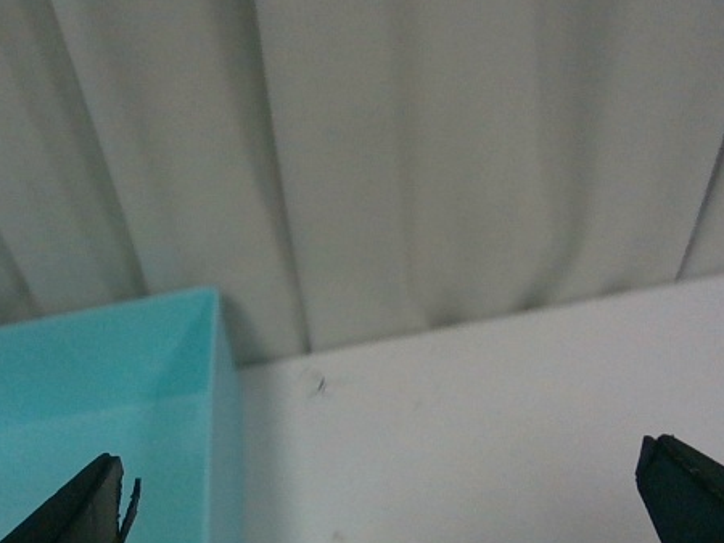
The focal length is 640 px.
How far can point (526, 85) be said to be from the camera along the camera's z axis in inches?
17.29

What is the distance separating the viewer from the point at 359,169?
1.428 ft

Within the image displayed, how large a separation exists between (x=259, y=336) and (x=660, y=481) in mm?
449

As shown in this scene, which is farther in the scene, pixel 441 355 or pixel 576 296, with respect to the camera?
pixel 576 296

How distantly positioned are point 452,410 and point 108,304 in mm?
275

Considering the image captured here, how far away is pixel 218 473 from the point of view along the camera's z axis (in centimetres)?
35.3

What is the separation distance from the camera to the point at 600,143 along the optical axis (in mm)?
468

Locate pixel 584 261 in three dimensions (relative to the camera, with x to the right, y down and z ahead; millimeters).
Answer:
(181, -8, 543)

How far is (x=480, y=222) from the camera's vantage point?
50.1 cm

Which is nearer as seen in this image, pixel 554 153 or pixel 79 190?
pixel 79 190

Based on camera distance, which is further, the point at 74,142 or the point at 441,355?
the point at 441,355

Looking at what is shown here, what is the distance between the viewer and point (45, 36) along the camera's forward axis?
0.358 m

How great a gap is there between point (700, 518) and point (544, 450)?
0.385 meters

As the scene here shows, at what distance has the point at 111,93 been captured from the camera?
0.373m

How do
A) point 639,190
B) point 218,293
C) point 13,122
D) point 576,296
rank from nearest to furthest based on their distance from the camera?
point 13,122
point 218,293
point 639,190
point 576,296

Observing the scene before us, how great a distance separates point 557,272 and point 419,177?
0.165 meters

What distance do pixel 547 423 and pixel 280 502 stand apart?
0.657 ft

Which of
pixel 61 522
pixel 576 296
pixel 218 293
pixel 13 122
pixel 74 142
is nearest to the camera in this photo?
pixel 61 522

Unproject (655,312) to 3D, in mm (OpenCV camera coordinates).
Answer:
(243, 35, 553)

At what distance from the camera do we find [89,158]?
0.407 meters

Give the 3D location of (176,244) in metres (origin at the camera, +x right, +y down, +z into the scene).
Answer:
(-0.133, -0.019, 0.451)

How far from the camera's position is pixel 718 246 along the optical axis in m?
0.556

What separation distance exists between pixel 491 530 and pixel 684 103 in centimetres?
31.0
